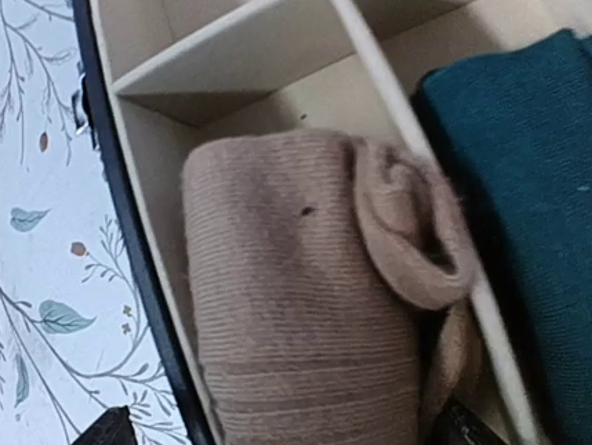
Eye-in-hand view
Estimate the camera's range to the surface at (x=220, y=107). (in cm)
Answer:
Roughly 13 centimetres
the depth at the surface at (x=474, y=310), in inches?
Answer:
Roughly 3 inches
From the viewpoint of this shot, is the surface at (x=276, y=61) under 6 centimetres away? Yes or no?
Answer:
No
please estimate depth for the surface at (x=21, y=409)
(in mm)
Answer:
Roughly 177 millimetres
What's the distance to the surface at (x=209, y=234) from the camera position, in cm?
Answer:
Roughly 8 centimetres
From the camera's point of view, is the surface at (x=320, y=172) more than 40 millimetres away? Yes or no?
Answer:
Yes
